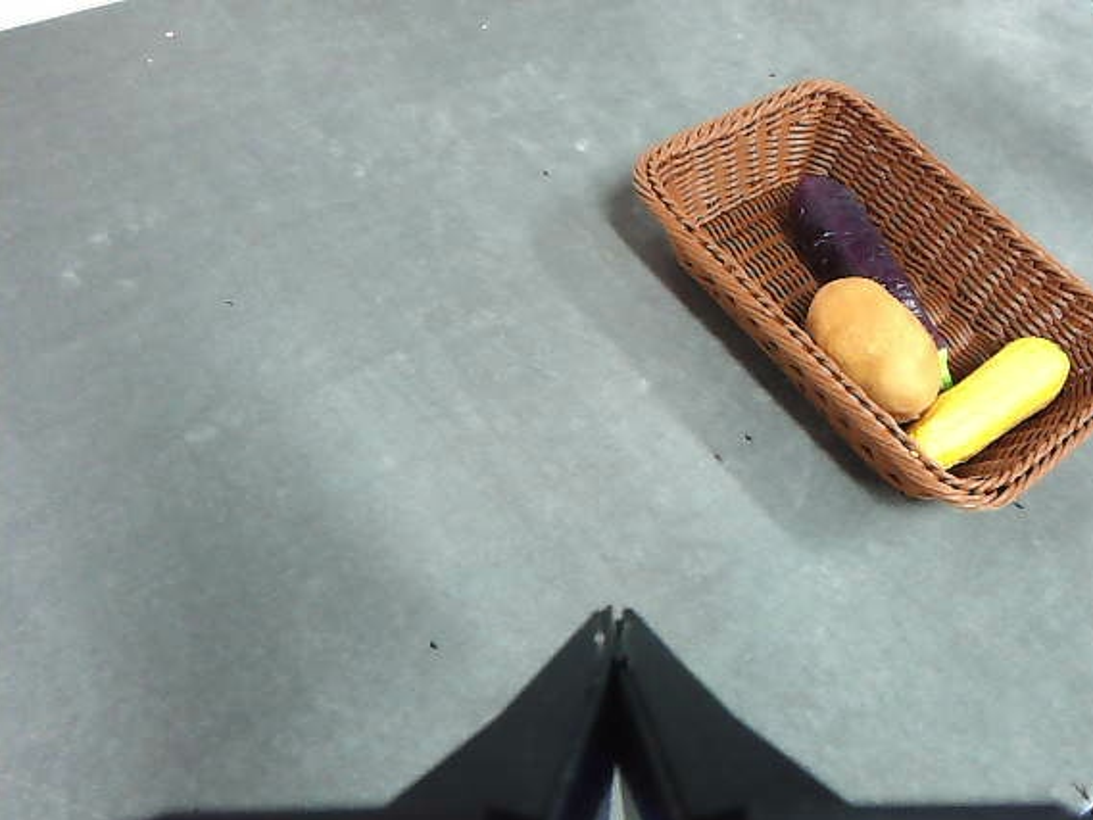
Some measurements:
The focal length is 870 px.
**Question:** The round tan potato is how far from the camera? Report lengths in meters. Tell me briefly.
**Answer:** Roughly 0.489 m.

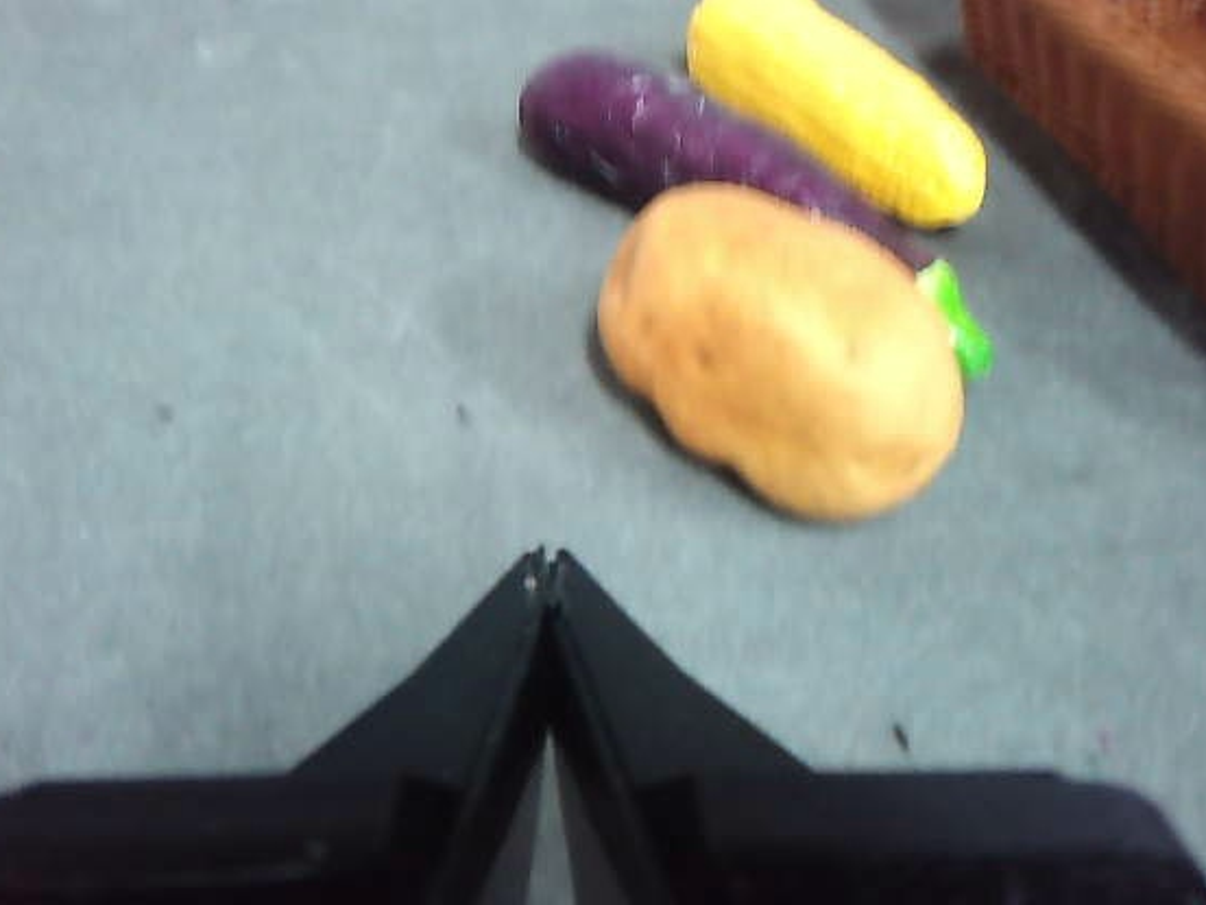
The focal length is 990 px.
**Question:** The potato is how far from the camera? Report lengths in meters. Tell me briefly.
**Answer:** Roughly 0.210 m.

